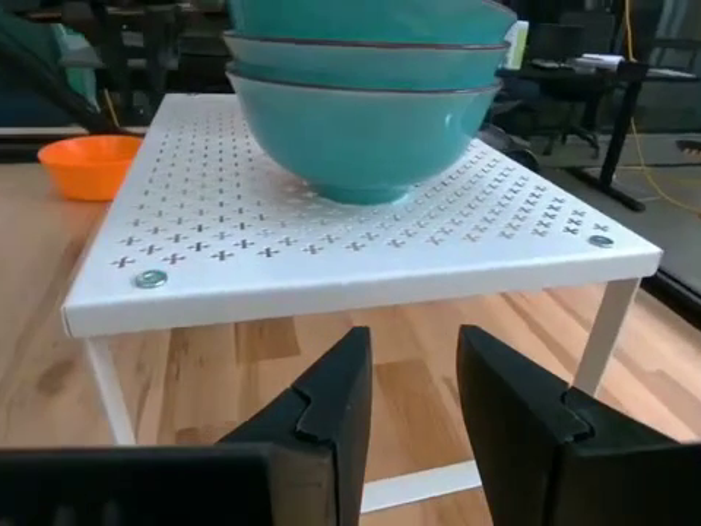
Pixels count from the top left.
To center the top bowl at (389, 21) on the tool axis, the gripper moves 6 mm left and 76 mm up.
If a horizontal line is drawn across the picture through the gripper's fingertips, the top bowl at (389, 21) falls above it.
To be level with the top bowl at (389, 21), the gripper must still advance 74 mm.
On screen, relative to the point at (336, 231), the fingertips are lower.
